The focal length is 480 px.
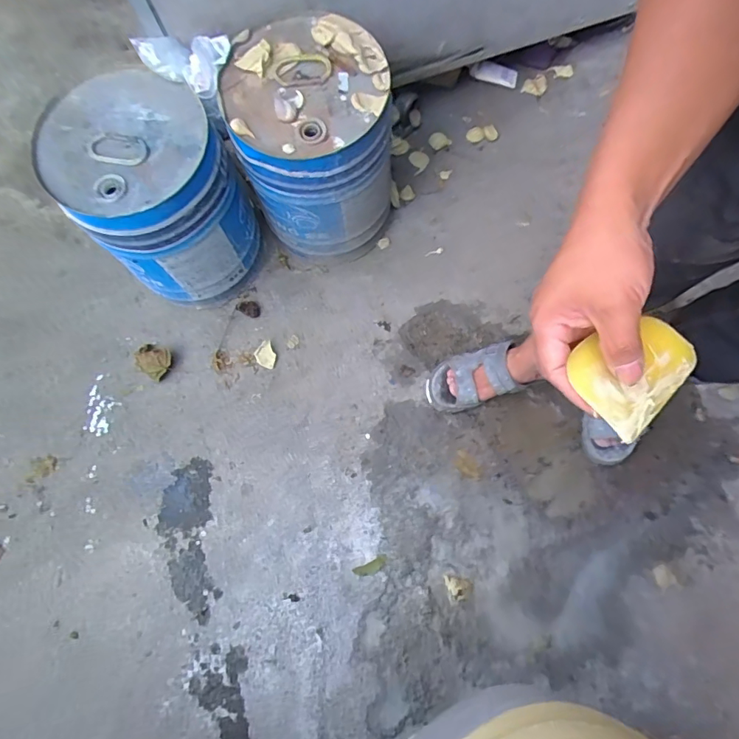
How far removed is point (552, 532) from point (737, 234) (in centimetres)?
63.2

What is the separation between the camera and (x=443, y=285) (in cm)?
103.9

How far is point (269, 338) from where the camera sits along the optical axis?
3.338 feet

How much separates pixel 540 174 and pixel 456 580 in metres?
0.895

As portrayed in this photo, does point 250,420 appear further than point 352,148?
Yes

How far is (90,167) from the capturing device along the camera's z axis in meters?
0.712

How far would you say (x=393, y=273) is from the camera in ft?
3.425

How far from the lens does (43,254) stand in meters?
1.079

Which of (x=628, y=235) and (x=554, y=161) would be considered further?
(x=554, y=161)

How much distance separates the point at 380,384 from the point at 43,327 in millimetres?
734

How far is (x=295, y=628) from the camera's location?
87.1 centimetres

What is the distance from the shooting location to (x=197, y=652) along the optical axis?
0.867 metres

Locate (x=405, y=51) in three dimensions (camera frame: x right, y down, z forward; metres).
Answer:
(0.069, -0.610, 0.929)

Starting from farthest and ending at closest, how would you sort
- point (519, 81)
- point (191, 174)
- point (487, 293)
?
1. point (519, 81)
2. point (487, 293)
3. point (191, 174)

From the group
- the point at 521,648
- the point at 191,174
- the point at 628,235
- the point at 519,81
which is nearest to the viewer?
the point at 628,235

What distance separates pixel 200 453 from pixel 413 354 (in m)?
0.471

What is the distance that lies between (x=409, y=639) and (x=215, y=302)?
75.7 cm

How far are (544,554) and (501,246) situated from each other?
63.5 cm

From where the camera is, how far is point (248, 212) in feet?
3.068

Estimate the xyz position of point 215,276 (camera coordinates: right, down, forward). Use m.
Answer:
(-0.298, -0.181, 0.939)

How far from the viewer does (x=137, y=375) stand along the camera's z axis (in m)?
0.993

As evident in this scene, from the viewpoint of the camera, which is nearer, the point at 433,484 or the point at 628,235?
the point at 628,235

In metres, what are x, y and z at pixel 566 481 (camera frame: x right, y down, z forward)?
(0.376, 0.214, 0.927)
